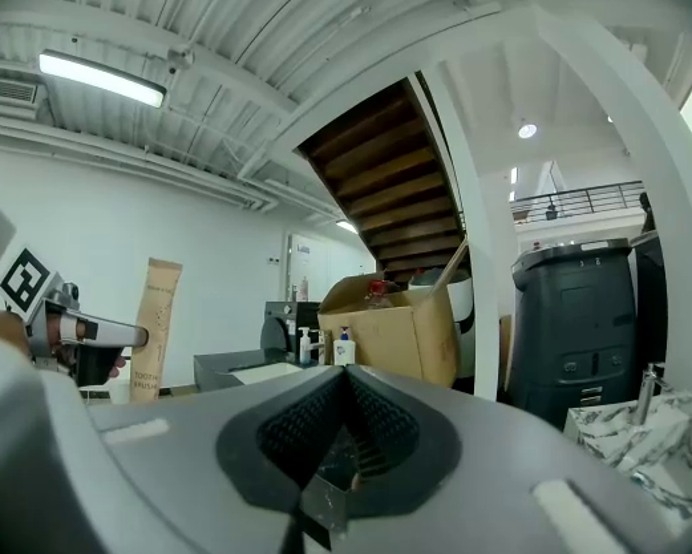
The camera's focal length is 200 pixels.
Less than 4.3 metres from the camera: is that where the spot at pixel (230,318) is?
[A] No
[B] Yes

B

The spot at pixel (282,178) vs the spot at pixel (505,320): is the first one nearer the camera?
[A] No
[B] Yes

A

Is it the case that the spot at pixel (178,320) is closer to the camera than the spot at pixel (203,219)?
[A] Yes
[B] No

A

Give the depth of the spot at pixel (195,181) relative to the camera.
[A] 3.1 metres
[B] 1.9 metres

B

